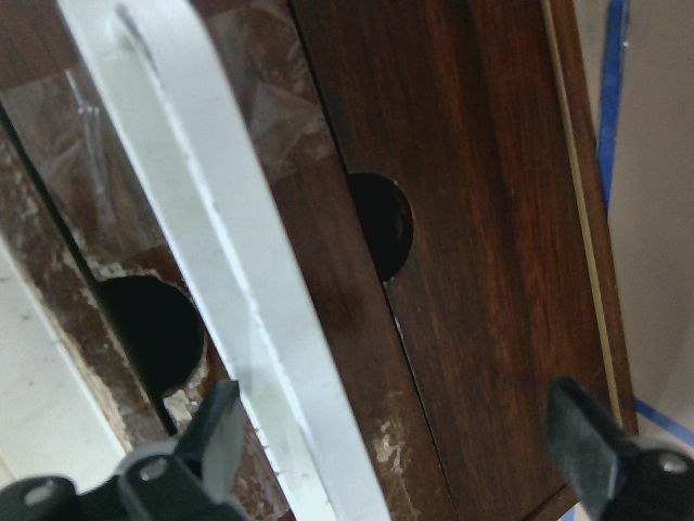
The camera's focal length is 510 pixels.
[INFO] planar fingertip move to the white bar @ (148, 51) (mm; positive means right and down): [-56, -92]
